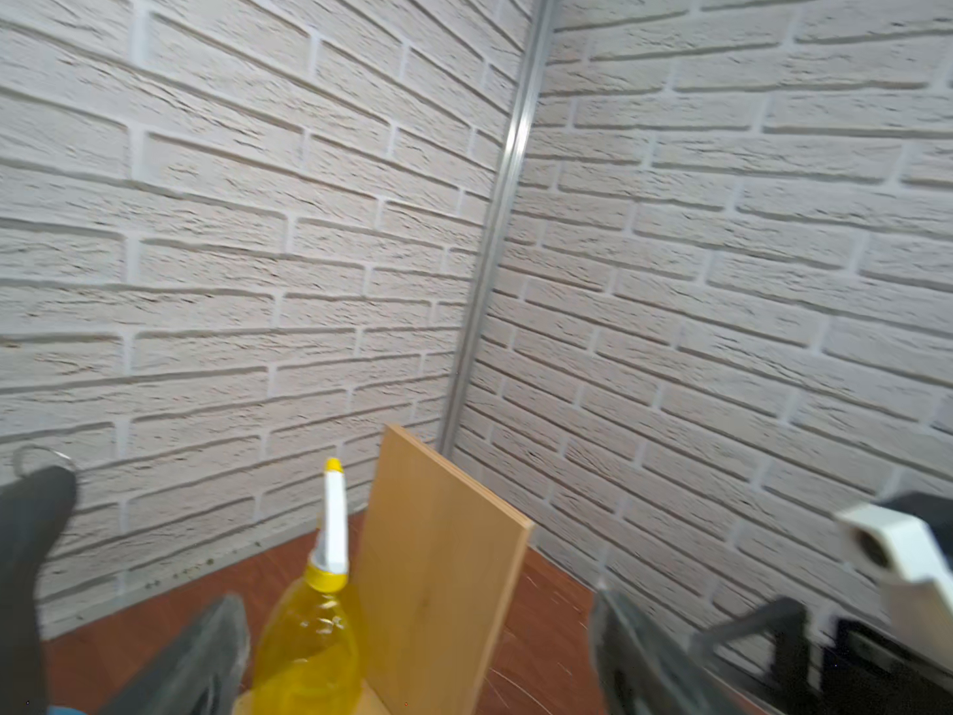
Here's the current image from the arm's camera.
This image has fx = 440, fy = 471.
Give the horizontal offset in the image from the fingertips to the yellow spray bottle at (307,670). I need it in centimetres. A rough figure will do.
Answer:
9 centimetres left
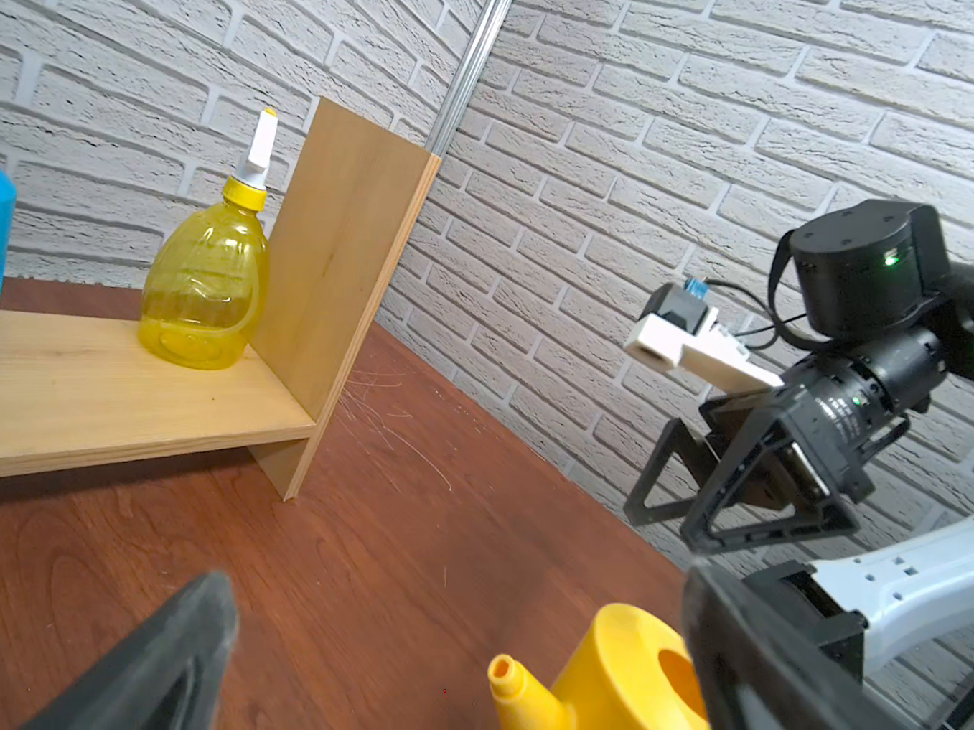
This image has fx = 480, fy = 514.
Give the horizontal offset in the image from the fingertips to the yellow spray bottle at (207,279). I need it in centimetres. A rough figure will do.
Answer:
18 centimetres left
